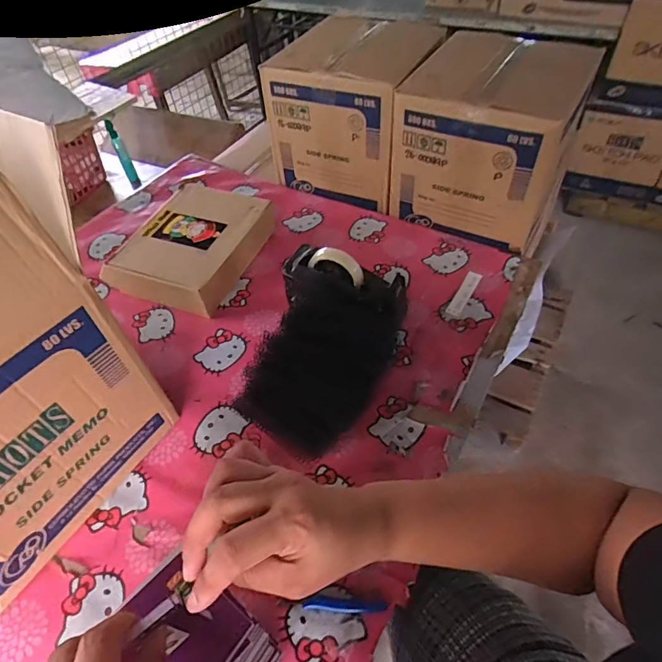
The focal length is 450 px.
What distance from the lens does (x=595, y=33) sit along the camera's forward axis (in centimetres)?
144.2

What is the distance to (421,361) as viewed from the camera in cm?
71.2

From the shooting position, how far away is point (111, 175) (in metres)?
1.78

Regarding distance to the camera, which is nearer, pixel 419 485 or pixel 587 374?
pixel 419 485

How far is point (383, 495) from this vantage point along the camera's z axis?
312 millimetres

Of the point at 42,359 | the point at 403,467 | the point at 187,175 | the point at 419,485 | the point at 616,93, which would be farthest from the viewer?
the point at 616,93

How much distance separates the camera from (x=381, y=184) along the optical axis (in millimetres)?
911

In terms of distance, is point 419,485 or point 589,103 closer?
point 419,485

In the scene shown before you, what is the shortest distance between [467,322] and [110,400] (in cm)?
55.0

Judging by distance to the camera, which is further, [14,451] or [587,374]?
[587,374]

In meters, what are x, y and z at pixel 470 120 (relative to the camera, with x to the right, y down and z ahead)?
(0.225, -0.340, 0.721)

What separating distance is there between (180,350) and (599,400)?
1346 millimetres

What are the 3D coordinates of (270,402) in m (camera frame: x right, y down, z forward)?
(-0.090, 0.107, 0.667)

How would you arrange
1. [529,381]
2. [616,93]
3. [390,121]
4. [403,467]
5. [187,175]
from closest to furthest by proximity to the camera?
1. [403,467]
2. [390,121]
3. [187,175]
4. [529,381]
5. [616,93]

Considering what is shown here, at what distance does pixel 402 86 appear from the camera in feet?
2.55

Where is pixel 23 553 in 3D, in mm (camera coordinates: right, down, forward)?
(-356, 258, 517)

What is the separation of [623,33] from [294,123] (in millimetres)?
1198

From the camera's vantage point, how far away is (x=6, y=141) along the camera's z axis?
1.380 feet

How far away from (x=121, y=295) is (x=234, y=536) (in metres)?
0.71

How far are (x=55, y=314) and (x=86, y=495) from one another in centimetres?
26.8

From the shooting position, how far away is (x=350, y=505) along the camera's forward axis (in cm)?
29.1

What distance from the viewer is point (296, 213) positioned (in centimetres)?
96.5

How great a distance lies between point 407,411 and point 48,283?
0.47 m
